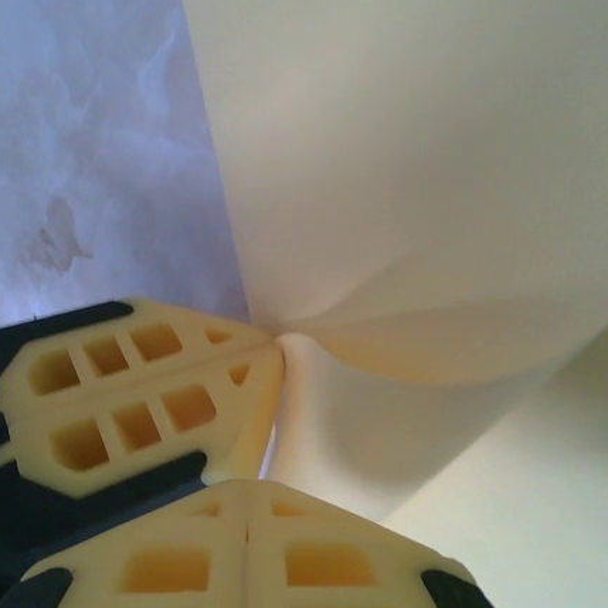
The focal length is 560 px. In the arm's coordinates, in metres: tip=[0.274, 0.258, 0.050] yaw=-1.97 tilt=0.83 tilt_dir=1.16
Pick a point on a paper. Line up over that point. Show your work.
Paper: at (455, 135)
Where the gripper would land: (393, 406)
Error right in the picture ≈ 0.005 m
Error up in the picture ≈ 0.056 m
Picture right, in the arm's axes = (cos(yaw), sin(yaw)) = (cos(-1.97), sin(-1.97)) = (-0.389, -0.921)
Picture up, in the arm's axes = (-sin(yaw), cos(yaw)) = (0.921, -0.389)
Move = error right × picture right + error up × picture up = 0.005 × (-0.389, -0.921) + 0.056 × (0.921, -0.389) = (0.050, -0.026) m
Goal = tip + move = (0.274, 0.258) + (0.050, -0.026) = (0.324, 0.232) m
Distance to move = √(0.050² + (-0.026)²) = 0.056 m
Lined up already (within 0.02 m)? 0.056 ≥ 0.02, so no
